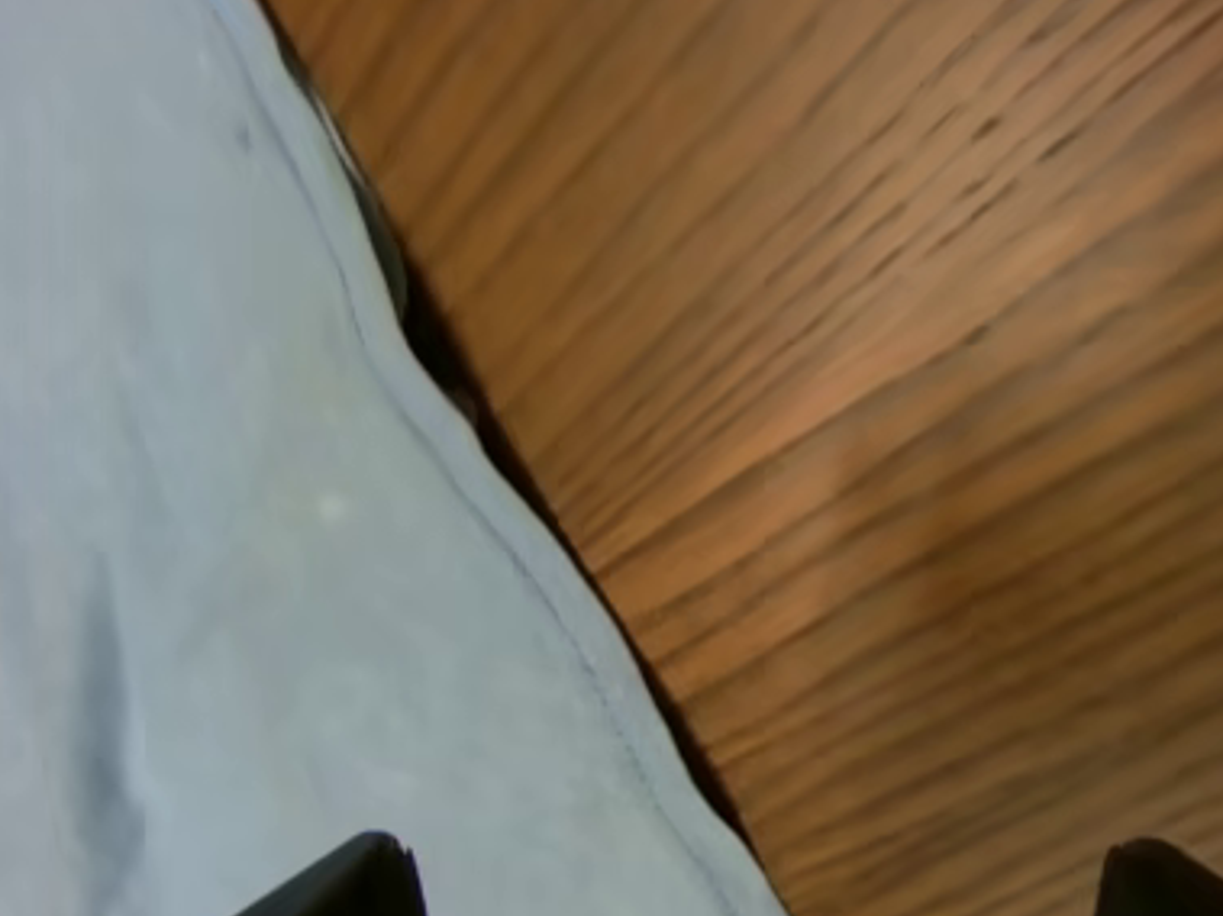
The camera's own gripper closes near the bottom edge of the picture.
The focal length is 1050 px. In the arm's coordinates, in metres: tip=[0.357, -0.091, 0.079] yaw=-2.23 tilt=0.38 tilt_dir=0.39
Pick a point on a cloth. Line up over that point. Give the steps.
Cloth: at (172, 627)
Spot straight below the gripper: (922, 606)
Offset right in the image ≈ -0.169 m
Offset up in the image ≈ -0.027 m
Image right, in the arm's axes = (cos(yaw), sin(yaw)) = (cos(-2.23), sin(-2.23)) = (-0.612, -0.790)
Image up, in the arm's axes = (-sin(yaw), cos(yaw)) = (0.790, -0.612)
Move = offset right * image right + offset up * image up = -0.169 * (-0.612, -0.790) + (-0.027) * (0.790, -0.612) = (0.082, 0.150) m
Target = tip + move = (0.357, -0.091) + (0.082, 0.150) = (0.439, 0.059) m
Length of the move = sqrt(0.082^2 + 0.150^2) = 0.171 m
Lined up to begin with (within 0.02 m)? 0.171 >= 0.02, so no
